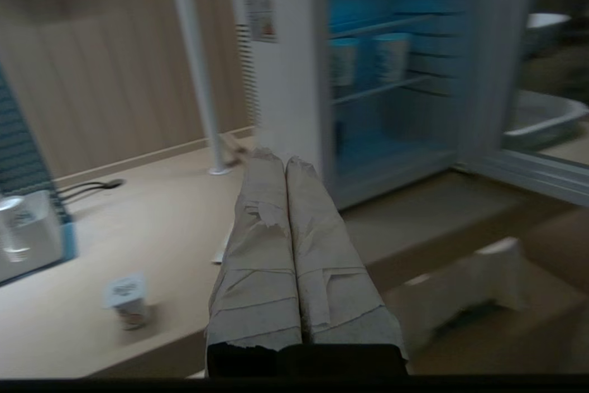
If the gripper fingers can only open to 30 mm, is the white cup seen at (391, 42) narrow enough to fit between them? No.
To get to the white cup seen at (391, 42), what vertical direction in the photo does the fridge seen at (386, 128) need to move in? Up.
